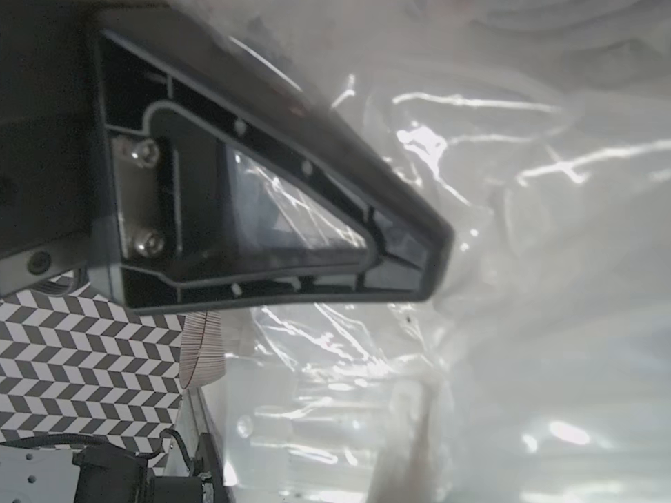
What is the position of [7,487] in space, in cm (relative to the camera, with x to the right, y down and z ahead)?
(-25.3, 16.9, 33.9)

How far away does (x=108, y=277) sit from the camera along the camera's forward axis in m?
0.117

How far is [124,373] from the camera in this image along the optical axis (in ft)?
2.112

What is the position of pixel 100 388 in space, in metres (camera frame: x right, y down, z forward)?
(-0.335, 0.181, 0.634)

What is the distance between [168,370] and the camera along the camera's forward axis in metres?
0.674

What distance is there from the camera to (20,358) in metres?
0.572

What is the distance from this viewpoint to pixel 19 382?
0.578 m

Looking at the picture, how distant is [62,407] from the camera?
0.613 metres

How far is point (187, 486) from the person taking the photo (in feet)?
1.383

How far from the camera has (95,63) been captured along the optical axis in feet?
0.314

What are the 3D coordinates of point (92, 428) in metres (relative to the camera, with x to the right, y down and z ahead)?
(-0.351, 0.237, 0.641)

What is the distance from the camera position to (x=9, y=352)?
0.563 meters
